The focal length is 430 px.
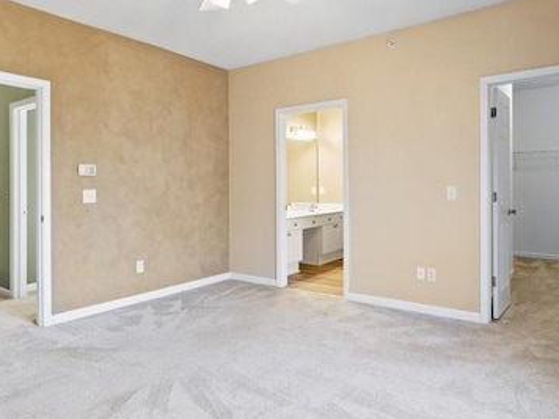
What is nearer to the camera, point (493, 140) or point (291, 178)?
point (493, 140)

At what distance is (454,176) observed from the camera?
3.91 metres

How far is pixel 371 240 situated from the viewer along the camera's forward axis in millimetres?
4428

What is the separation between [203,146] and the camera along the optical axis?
5.19 m

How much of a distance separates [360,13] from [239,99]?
212 cm

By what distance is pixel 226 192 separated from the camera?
219 inches

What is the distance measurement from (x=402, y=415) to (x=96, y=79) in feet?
12.3

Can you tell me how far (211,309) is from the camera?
426cm

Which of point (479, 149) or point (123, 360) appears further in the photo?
point (479, 149)

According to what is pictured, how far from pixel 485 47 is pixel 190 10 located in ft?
8.42

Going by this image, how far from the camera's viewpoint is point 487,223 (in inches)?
149

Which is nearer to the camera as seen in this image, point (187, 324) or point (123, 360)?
point (123, 360)

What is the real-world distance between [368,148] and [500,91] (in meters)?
1.32

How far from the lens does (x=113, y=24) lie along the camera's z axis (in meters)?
3.90

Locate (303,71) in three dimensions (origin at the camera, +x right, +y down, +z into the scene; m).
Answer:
(0.27, -1.58, 4.82)

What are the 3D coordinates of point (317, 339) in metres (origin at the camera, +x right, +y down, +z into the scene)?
(0.30, 1.01, 3.45)

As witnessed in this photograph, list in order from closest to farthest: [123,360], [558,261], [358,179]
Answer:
[123,360], [358,179], [558,261]

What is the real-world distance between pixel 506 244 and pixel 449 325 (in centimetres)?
115

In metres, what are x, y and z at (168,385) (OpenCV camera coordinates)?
(-0.67, 1.06, 2.67)

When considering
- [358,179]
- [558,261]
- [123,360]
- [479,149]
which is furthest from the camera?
[558,261]

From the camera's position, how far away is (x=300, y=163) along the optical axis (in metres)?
7.29

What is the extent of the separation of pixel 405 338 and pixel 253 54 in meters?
3.37

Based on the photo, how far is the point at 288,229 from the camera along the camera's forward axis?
18.0ft
